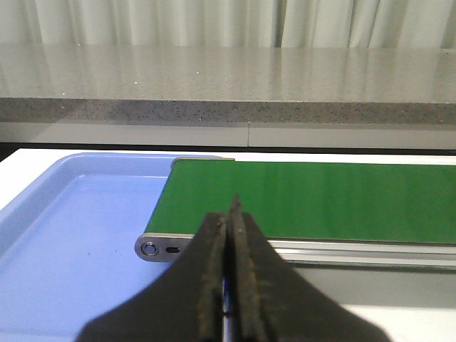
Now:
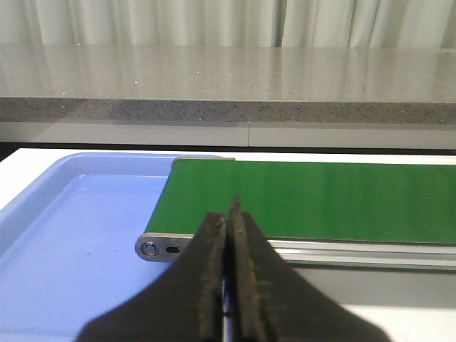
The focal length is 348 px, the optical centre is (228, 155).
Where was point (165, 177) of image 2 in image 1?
[165, 177]
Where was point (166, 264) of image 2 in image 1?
[166, 264]
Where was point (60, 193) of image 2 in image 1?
[60, 193]
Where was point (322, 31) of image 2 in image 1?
[322, 32]
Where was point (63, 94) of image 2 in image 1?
[63, 94]
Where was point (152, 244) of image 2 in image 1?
[151, 244]
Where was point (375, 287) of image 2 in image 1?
[375, 287]
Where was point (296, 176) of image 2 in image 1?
[296, 176]
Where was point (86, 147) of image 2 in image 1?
[86, 148]
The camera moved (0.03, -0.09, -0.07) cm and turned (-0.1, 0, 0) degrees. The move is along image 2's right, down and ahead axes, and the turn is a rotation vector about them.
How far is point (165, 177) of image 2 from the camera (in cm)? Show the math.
Match in image 1: (165, 177)
Lens distortion: small
With the camera's turn undone = (165, 177) rotated by (0.1, 0, 0) degrees = (165, 176)
Disparity in y = 176 - 177 = -1 px, too small to triangulate
Depth by eye ~ 52.9 cm
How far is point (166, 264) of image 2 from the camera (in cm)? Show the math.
Match in image 1: (166, 264)
Lens distortion: small
With the camera's turn undone = (166, 264) rotated by (0.1, 0, 0) degrees = (166, 263)
Disparity in y = 263 - 264 = -1 px, too small to triangulate
Depth by eye ~ 36.7 cm
